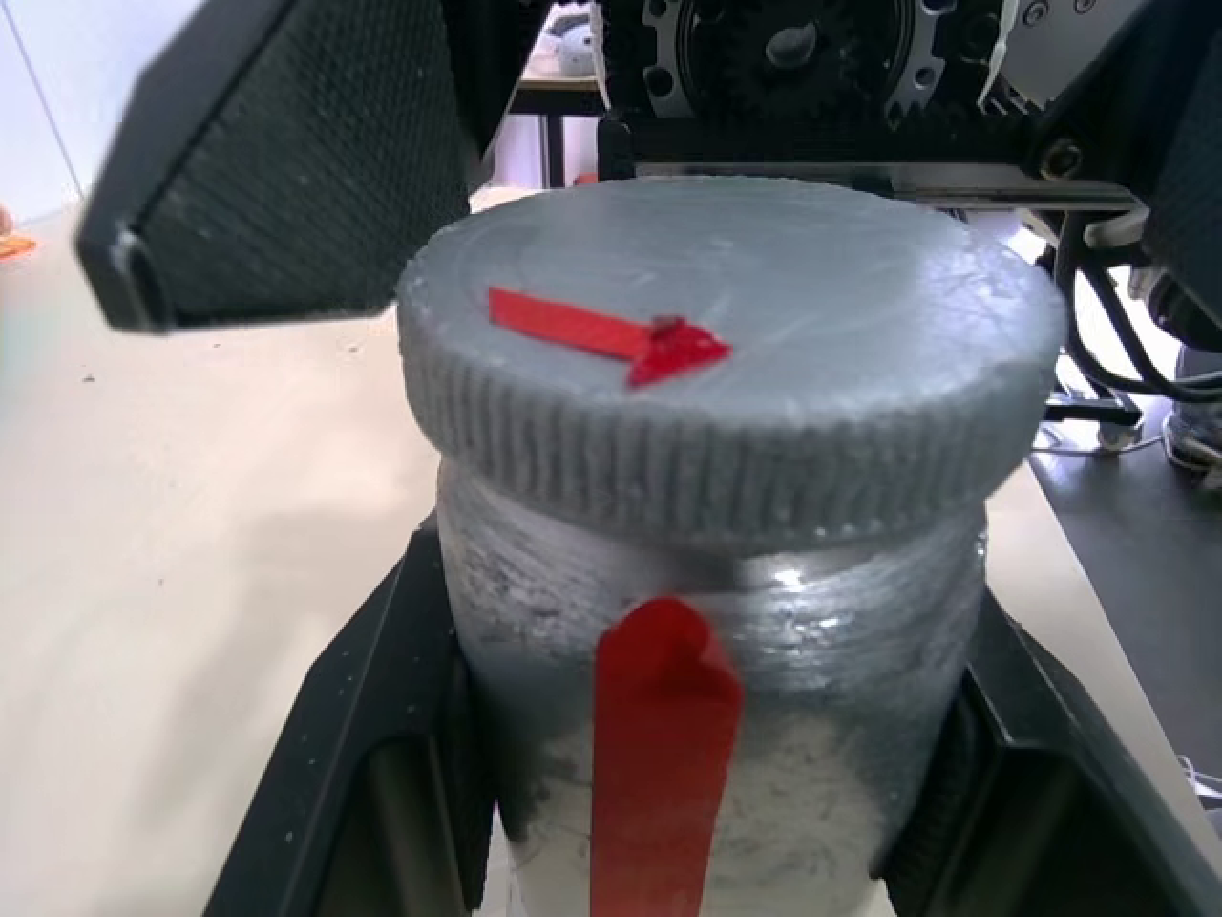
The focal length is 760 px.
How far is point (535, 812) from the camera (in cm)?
6.5
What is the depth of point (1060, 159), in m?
0.095
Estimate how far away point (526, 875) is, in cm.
7.2
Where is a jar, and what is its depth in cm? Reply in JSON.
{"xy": [812, 597], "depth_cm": 5.3}
